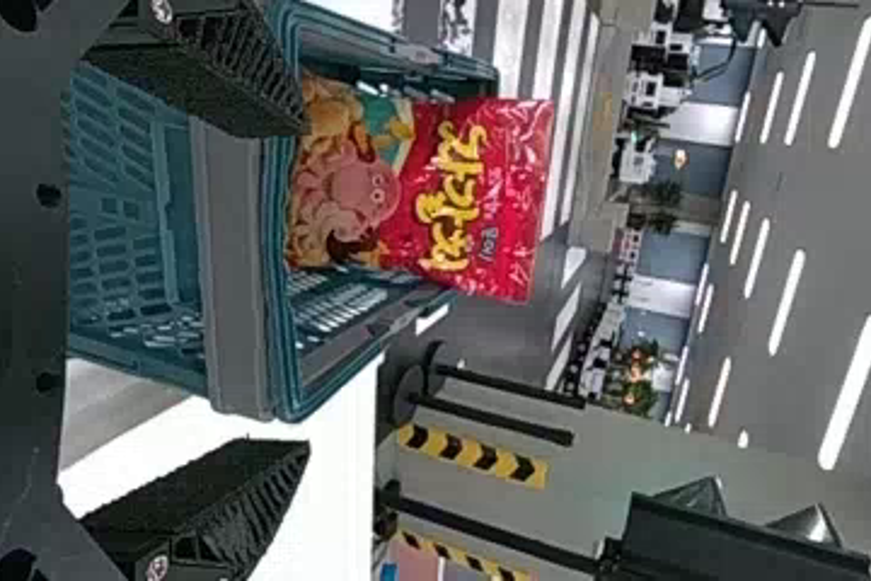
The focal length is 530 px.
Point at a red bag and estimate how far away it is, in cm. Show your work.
Location: (422, 175)
Opposite edges: (408, 270), (430, 102)
Span in pixels = √((430 - 408)² + (270 - 102)²) = 169 px
Real span ≈ 14.2 cm
Depth = focal length × real span / span in pixels = 530 × 14.2 / 169 = 44.5 cm
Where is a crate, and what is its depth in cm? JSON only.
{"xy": [172, 325], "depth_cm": 30.0}
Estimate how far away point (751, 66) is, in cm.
1253.1
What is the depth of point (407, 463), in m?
2.78
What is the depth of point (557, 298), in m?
6.81
